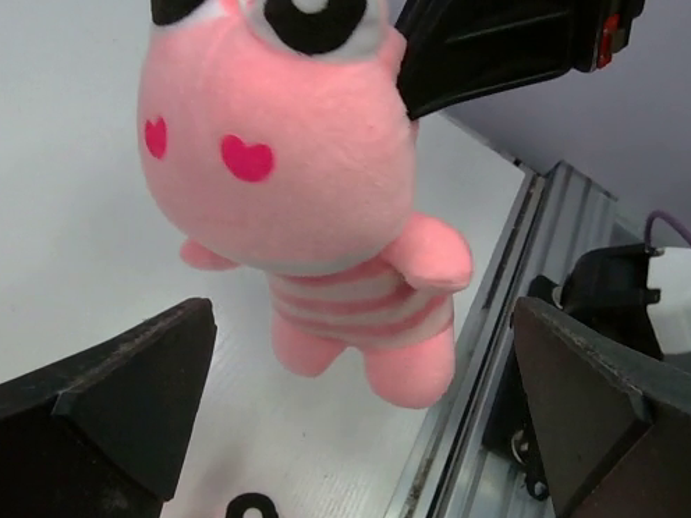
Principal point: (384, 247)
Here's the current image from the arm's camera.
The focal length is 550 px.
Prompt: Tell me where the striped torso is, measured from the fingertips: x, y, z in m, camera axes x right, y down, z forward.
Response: -0.003, 0.008, 0.077

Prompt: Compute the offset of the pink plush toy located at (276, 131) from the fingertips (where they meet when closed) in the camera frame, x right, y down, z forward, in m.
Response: -0.025, -0.050, 0.007

